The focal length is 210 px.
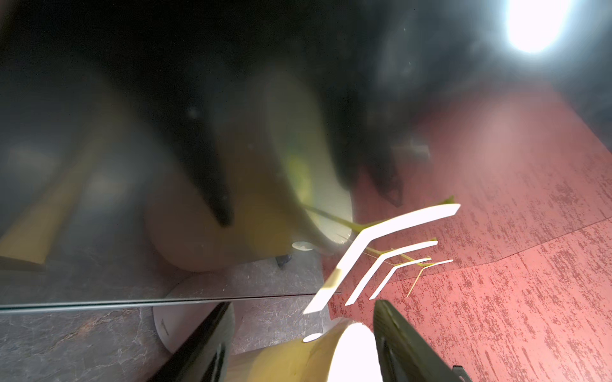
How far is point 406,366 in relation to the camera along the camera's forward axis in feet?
0.221

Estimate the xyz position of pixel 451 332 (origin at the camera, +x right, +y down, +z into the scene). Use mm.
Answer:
(462, 421, 672)

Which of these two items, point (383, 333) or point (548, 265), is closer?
point (383, 333)

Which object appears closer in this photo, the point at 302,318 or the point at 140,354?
the point at 140,354

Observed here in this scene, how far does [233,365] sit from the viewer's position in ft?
0.875

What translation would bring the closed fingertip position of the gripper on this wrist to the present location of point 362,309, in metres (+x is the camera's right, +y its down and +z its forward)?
(0.224, 0.379, 0.723)

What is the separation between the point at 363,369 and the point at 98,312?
1.234 feet

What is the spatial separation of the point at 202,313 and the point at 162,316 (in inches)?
2.84

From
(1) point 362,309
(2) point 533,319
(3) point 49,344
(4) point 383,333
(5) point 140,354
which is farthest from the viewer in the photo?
(1) point 362,309

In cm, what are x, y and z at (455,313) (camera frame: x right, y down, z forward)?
(48.2, 37.0, 68.0)

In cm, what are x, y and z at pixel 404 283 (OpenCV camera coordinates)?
(36.4, 32.0, 77.5)

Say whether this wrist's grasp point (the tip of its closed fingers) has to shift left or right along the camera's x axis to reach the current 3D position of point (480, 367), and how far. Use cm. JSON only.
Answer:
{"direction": "right", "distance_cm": 51.0}

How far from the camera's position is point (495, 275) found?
2.164 ft

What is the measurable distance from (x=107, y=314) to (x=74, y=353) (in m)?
0.043

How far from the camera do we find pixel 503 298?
0.635 metres

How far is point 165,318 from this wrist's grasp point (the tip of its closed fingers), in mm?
359

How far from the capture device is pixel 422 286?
2.448 ft

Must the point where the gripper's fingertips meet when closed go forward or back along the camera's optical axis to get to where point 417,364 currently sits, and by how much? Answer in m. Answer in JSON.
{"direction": "back", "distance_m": 0.034}

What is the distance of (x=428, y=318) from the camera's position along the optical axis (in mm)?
711

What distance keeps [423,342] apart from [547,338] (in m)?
0.856

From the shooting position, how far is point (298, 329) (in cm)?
62.8

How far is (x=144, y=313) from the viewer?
1.072 ft

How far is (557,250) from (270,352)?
0.842 m

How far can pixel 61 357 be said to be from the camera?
24.7 centimetres

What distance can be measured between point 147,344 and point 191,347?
359mm

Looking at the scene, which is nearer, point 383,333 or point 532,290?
point 383,333

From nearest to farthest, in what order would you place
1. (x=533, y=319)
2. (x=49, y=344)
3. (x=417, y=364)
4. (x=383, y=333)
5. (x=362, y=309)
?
(x=417, y=364) < (x=383, y=333) < (x=49, y=344) < (x=533, y=319) < (x=362, y=309)
